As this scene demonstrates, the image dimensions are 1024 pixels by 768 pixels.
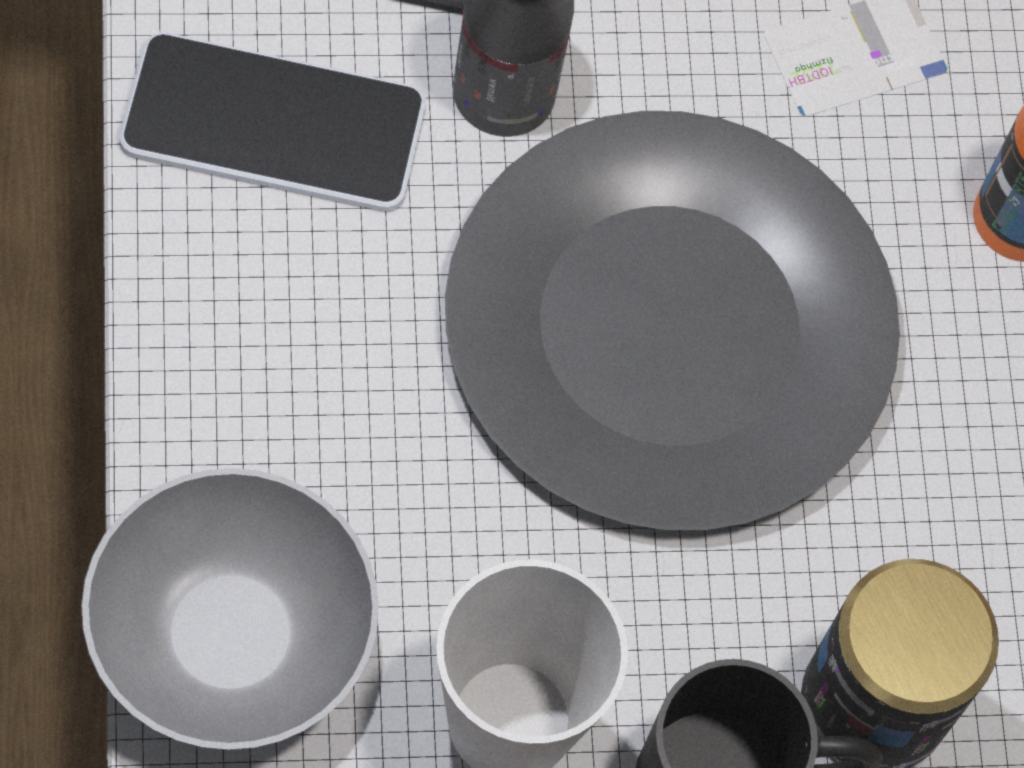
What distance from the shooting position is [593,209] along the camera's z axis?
162.2cm

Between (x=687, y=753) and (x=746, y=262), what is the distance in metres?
0.263

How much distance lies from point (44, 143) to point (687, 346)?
3.070ft

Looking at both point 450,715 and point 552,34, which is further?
point 552,34

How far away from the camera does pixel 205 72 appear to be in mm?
1630

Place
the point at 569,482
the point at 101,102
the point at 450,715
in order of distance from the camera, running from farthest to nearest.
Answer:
the point at 101,102 > the point at 569,482 > the point at 450,715

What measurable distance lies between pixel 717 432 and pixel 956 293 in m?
0.152

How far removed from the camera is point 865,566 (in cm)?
156.7

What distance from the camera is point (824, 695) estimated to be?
1.485 m

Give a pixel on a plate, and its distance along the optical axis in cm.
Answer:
[672, 320], 160.4 cm

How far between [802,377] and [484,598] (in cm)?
24.0

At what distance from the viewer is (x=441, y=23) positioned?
1.663m

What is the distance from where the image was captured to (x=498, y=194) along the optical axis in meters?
1.611

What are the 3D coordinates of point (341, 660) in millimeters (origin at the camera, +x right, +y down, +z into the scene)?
(-81, 131, 1501)

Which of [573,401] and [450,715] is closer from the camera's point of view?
[450,715]

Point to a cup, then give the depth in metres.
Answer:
[528,663], 1.524 metres

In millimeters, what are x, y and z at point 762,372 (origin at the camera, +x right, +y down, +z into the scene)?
(127, -6, 1598)

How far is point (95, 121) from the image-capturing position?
2.417m

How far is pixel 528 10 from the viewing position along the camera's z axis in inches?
60.65
